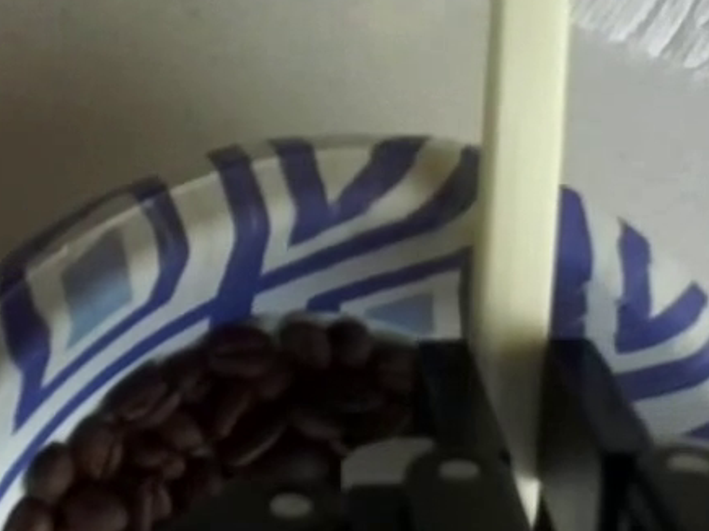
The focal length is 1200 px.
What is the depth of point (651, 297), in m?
0.162
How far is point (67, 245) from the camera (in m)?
0.146
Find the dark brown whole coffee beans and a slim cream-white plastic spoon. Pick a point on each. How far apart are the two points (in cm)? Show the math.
Dark brown whole coffee beans: at (191, 429), depth ≈ 17.6 cm
Slim cream-white plastic spoon: at (522, 179), depth ≈ 15.2 cm
Gap across the image ≈ 5.6 cm
Depth gap = 17.6 − 15.2 = 2.4 cm
Total distance = √(gap across the image² + depth gap²) = √(5.6² + 2.4²) = 6.1 cm
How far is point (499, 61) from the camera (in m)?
0.151
